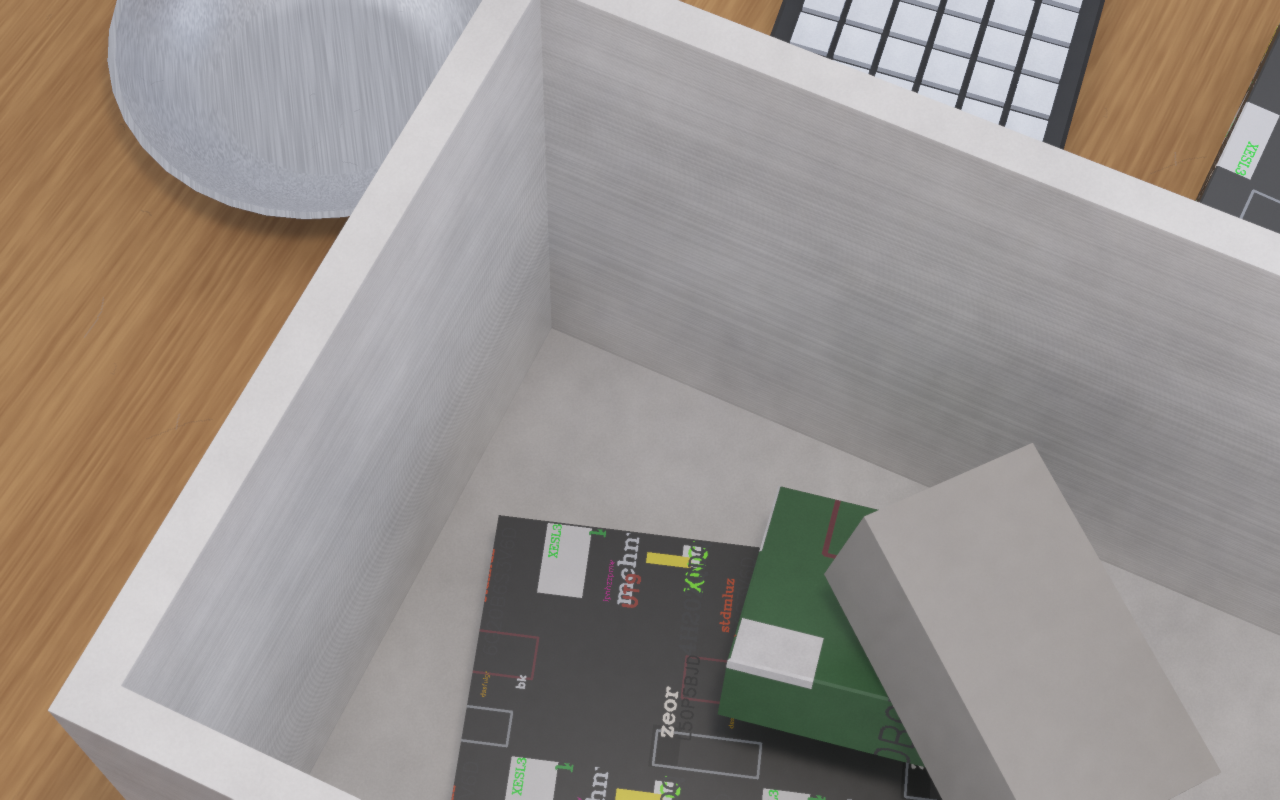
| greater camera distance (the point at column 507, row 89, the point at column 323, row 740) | point at column 323, row 740 |
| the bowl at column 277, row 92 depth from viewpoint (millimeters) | 810 |
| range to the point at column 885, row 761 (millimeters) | 668 |
